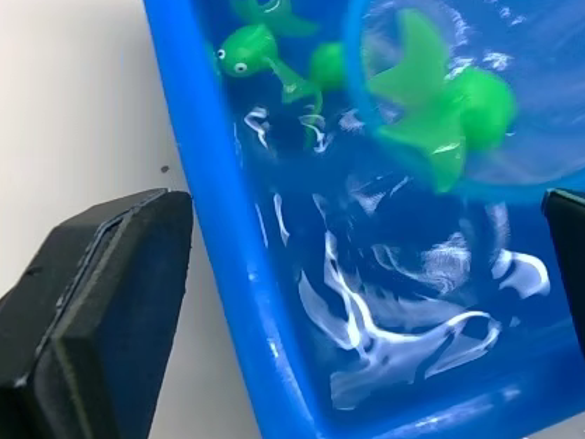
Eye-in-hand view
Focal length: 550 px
Need the camera-distance difference: pixel (285, 16) minus pixel (295, 348).
=> 0.087m
Camera-to-pixel (170, 52) range?
=> 0.110m
depth of pixel (361, 233)
=> 0.153m
How far off is pixel (68, 424) from whoever took this picture?
=> 0.062m
Say how far pixel (317, 140) is from pixel (285, 16).
=> 0.045m
checking depth order, pixel (480, 347) or pixel (317, 140) nearer the camera?
=> pixel (480, 347)
Please estimate how far pixel (68, 424) lies from pixel (361, 233).
=> 0.102m
What distance is there between pixel (170, 52) and pixel (295, 348)?
=> 0.062m
